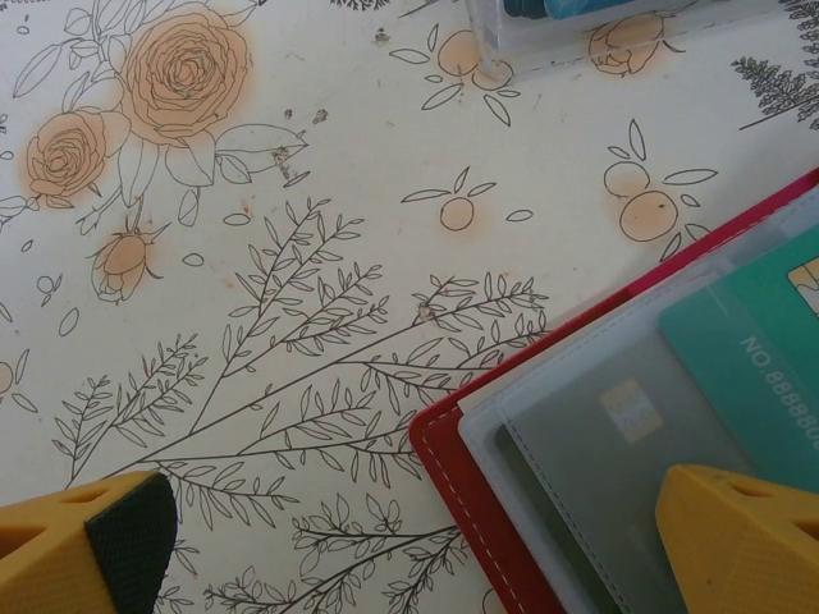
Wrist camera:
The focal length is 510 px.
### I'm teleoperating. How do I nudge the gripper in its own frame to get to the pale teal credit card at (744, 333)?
Right: 63 mm; up: 26 mm; forward: 15 mm

